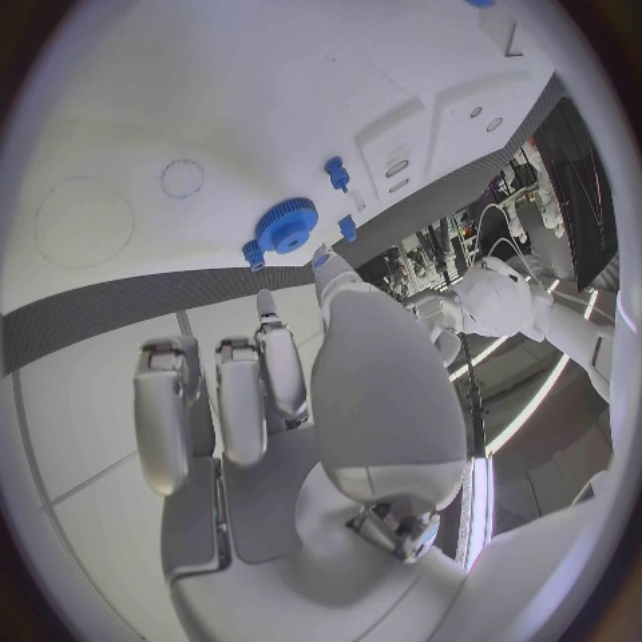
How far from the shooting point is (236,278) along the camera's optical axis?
26.5cm

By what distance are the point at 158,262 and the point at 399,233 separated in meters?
0.527

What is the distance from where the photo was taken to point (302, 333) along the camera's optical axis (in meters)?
1.263

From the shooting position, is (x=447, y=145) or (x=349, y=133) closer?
(x=349, y=133)

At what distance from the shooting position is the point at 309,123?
7.8 cm

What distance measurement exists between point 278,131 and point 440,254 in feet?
2.624

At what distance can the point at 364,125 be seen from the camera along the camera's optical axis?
0.297 ft

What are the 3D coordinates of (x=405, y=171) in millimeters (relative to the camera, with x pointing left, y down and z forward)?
(-96, -125, 152)

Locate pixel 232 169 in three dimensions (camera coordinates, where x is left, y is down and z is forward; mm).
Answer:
(47, -70, 84)

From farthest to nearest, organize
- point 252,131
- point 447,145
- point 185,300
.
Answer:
point 185,300 → point 447,145 → point 252,131

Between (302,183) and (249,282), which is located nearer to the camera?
(302,183)

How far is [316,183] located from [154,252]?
0.448 feet

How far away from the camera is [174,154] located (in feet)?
0.182

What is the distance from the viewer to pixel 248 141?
7.3cm

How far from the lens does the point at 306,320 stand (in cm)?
126.9

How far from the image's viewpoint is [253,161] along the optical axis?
0.087 meters

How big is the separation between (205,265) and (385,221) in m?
0.317

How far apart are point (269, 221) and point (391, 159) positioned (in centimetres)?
11.5

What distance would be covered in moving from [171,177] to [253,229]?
0.303 ft

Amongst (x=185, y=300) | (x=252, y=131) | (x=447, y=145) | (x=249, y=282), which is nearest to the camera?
(x=252, y=131)

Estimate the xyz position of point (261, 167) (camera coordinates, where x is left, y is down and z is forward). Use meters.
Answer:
(0.033, -0.076, 0.095)

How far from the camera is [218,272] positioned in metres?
0.217

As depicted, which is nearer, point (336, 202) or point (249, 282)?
point (336, 202)
